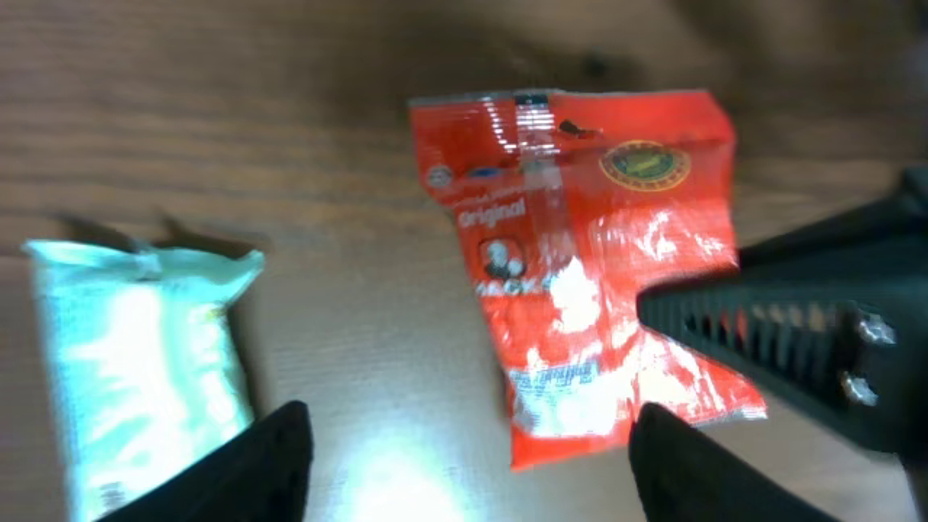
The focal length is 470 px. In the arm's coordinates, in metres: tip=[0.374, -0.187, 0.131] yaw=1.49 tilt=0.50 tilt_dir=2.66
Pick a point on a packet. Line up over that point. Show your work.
Packet: at (603, 212)
Going straight down, the gripper lands at: (406, 331)
Gap right in the picture ≈ 0.059 m
Gap up in the picture ≈ 0.051 m
Picture right, in the arm's axes = (cos(yaw), sin(yaw)) = (cos(1.49), sin(1.49)) = (0.081, 0.997)
Picture up, in the arm's axes = (-sin(yaw), cos(yaw)) = (-0.997, 0.081)
Move = gap right × picture right + gap up × picture up = 0.059 × (0.081, 0.997) + 0.051 × (-0.997, 0.081) = (-0.046, 0.063) m
New position = tip + move = (0.374, -0.187) + (-0.046, 0.063) = (0.328, -0.124) m
Length of the move = √((-0.046)² + 0.063²) = 0.078 m
Lined up already (within 0.02 m)? 0.078 ≥ 0.02, so no
